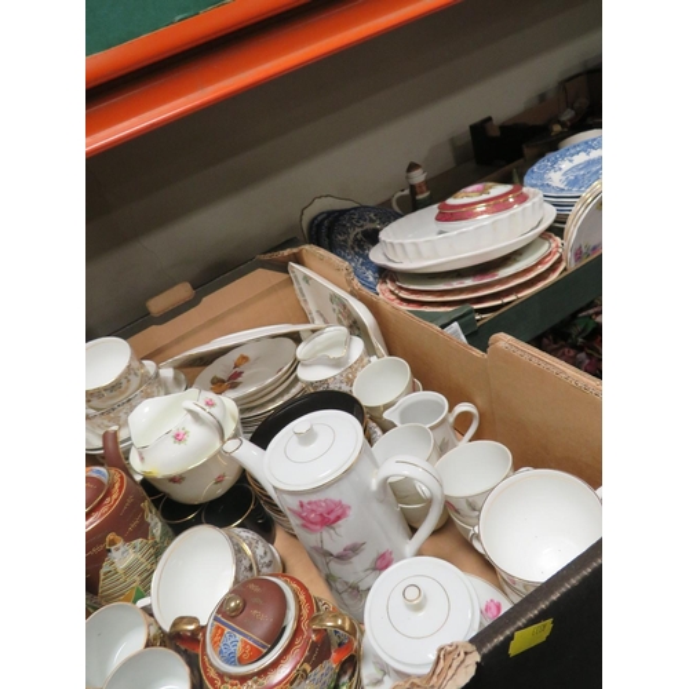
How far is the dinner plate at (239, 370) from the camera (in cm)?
87.2
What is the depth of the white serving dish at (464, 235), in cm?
77.6
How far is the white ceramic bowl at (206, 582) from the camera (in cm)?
61.3
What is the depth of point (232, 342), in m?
0.83
